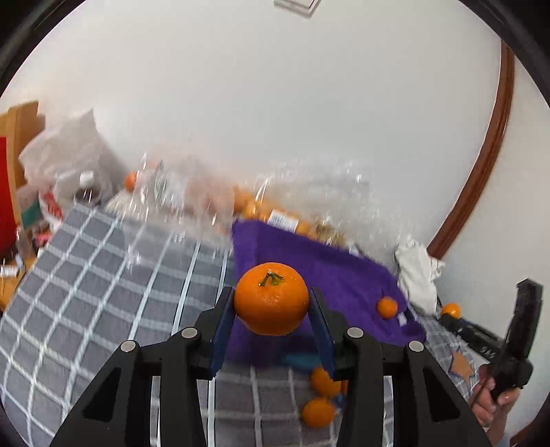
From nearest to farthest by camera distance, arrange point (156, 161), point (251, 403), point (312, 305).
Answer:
point (312, 305)
point (251, 403)
point (156, 161)

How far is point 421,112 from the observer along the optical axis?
1.277ft

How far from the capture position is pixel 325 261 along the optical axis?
1.294 feet

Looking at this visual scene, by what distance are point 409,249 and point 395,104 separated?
39.7 centimetres

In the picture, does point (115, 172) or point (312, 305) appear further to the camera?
point (115, 172)

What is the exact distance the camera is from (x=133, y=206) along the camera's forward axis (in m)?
0.24

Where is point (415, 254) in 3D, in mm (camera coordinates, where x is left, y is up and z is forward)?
(-381, -43, 467)

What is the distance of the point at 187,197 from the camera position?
0.988ft

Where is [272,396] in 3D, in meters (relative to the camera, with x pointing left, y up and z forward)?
(0.000, -0.154, 0.164)

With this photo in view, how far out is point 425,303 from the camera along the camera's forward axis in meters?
0.38

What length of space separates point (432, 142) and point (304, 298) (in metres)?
0.64

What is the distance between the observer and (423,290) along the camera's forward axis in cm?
39.5

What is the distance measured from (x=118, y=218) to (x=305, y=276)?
303 mm

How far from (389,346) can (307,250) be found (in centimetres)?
31.1

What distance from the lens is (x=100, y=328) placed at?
5.41 inches

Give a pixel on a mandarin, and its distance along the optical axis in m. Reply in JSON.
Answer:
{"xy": [272, 298], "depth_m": 0.101}

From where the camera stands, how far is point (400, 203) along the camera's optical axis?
547 mm

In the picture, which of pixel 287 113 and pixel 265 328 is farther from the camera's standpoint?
pixel 287 113

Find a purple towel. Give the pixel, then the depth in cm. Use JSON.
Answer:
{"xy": [320, 265], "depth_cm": 38.5}
